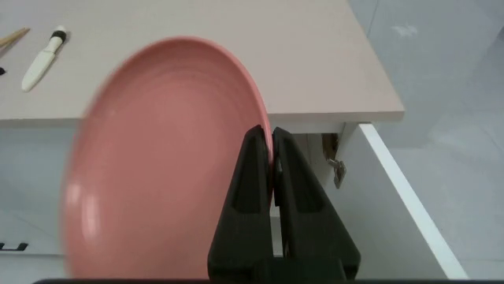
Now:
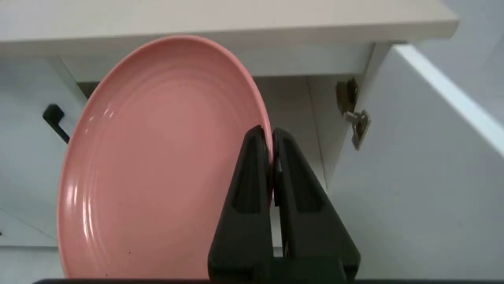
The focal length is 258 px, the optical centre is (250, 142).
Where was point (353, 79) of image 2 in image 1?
[334, 133]
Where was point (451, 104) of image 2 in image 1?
[392, 182]
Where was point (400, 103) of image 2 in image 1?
[364, 167]
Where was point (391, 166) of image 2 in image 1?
[359, 210]
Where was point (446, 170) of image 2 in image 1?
[390, 225]
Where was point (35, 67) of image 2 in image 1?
hidden
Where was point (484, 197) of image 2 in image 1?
[408, 249]
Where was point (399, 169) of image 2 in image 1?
[364, 214]
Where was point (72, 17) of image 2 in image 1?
hidden
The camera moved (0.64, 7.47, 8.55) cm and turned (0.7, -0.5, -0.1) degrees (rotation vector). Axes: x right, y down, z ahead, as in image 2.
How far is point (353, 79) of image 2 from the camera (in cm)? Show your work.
Same point in image 1: (334, 133)
Lens distortion: small
Without the rotation = (334, 133) rotated by (-0.7, 0.5, 0.1) degrees = (336, 136)
Disparity in y = 136 − 79 = 57 px
Pixels from centre = 136 − 142 = -6 px
Depth = (focal length × move down − pixels from centre × move ahead) ÷ disparity = (258 × 7.47 − (-6) × 8.55) ÷ 57 = (1927.26 − (-51.3)) ÷ 57 = 1978.56 ÷ 57 = 34.7 cm
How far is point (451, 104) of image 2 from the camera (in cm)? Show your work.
Same point in image 1: (392, 182)
Lens distortion: small
Without the rotation = (392, 182) rotated by (-0.7, 0.5, 0.1) degrees = (395, 186)
Disparity in y = 186 − 104 = 82 px
Pixels from centre = 186 − 142 = 44 px
Depth = (focal length × move down − pixels from centre × move ahead) ÷ disparity = (258 × 7.47 − 44 × 8.55) ÷ 82 = (1927.26 − 376.2) ÷ 82 = 1551.06 ÷ 82 = 18.9 cm
